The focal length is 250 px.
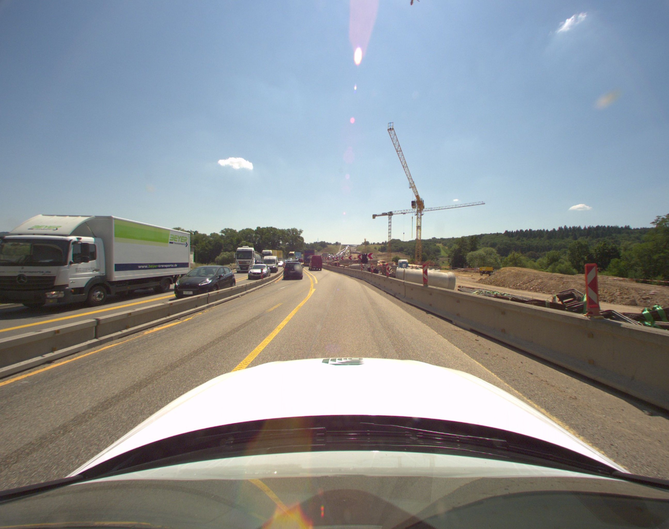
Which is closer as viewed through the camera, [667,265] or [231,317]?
[231,317]

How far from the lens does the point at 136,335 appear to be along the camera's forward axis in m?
5.33

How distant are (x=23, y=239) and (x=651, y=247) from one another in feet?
421

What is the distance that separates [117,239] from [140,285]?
2429 millimetres

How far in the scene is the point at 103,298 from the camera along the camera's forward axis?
964 centimetres

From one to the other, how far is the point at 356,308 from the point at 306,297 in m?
3.56

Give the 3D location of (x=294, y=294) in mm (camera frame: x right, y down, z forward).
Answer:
(-2178, 1546, 12306)

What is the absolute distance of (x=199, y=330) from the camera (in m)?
5.73

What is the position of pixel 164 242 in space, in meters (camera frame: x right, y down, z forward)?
(-9.26, -1.06, 13.23)

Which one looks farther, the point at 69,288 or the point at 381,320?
the point at 69,288

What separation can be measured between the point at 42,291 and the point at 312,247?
52224mm

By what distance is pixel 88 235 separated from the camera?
395 inches

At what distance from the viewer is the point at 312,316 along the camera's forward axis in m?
7.32

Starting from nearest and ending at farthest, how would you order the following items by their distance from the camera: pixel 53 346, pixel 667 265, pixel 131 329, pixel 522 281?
pixel 53 346, pixel 131 329, pixel 522 281, pixel 667 265

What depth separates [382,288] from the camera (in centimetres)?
1395

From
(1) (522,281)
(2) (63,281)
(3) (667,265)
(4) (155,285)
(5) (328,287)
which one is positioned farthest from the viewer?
(3) (667,265)

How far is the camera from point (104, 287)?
973 centimetres

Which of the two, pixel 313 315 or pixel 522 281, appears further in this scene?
pixel 522 281

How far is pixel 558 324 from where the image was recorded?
3659mm

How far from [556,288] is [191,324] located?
22.6 meters

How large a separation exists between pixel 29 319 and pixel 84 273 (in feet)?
6.84

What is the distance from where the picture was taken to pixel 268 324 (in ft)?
20.9

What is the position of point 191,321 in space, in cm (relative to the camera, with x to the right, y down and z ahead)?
(-393, 154, 667)
